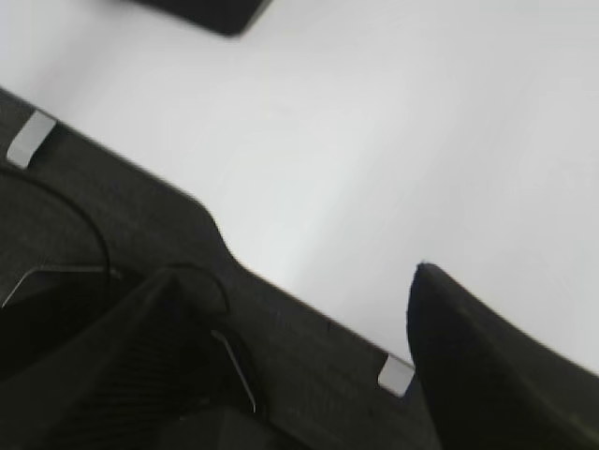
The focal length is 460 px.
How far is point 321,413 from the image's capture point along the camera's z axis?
84.4 cm

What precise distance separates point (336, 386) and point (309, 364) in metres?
0.063

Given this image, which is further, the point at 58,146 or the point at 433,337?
the point at 58,146

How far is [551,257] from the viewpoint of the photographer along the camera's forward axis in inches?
10.56

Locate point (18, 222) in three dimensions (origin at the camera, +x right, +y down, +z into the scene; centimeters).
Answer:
(-56.4, 2.9, 92.1)

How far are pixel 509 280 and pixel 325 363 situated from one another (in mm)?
648

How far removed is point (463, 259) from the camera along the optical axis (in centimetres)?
27.0

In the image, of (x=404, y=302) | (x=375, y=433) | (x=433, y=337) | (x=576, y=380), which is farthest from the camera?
(x=375, y=433)

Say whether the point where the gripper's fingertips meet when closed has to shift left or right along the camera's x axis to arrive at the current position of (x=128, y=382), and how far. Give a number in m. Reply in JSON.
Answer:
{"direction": "left", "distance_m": 0.031}

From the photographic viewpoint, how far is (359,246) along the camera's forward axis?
0.274 metres

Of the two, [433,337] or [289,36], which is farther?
[289,36]

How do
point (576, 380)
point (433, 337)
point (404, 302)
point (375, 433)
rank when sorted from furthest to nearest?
1. point (375, 433)
2. point (404, 302)
3. point (433, 337)
4. point (576, 380)

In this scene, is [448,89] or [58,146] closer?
[448,89]

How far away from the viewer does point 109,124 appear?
0.972ft

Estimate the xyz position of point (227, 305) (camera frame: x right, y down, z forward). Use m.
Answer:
(-0.141, 0.186, 0.880)

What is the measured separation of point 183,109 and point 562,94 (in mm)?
236

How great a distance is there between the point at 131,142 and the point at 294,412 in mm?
698

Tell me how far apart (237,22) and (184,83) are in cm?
5.2

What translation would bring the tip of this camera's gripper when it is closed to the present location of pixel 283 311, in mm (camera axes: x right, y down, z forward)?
(-34, 174, 760)

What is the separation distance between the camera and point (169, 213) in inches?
36.21

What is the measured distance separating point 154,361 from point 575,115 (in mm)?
284

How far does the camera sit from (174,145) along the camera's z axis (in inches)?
11.49

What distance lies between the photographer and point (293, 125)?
290 millimetres

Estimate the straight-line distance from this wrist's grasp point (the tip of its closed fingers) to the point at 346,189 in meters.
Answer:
0.167

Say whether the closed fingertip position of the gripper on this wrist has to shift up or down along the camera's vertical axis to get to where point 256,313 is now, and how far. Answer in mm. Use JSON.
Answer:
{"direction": "down", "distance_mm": 177}

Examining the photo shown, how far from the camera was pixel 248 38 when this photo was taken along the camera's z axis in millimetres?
302

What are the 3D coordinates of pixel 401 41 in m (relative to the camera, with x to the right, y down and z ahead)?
(0.064, -0.107, 0.297)
